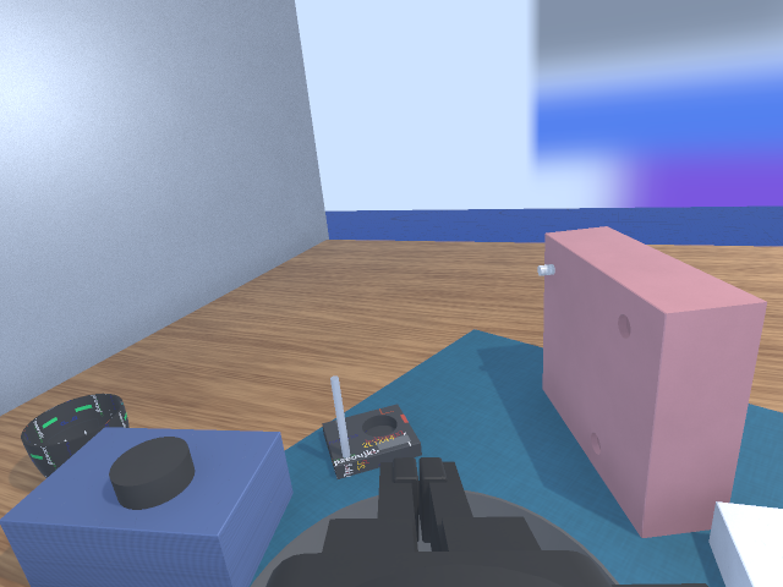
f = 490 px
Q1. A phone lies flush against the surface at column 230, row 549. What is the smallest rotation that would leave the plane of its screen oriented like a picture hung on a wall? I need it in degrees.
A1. Approximately 0 deg

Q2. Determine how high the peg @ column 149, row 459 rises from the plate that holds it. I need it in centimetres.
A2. Approximately 1.5 cm

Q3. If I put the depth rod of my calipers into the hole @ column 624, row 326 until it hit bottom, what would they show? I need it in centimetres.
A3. Approximately 0.4 cm

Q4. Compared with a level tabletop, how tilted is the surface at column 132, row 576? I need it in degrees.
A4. Approximately 90 deg

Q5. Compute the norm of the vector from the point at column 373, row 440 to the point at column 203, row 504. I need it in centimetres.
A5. Approximately 12.7 cm

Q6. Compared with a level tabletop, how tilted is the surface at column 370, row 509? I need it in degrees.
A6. Approximately 69 deg

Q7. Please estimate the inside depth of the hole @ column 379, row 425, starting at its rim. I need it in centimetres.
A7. Approximately 0.9 cm

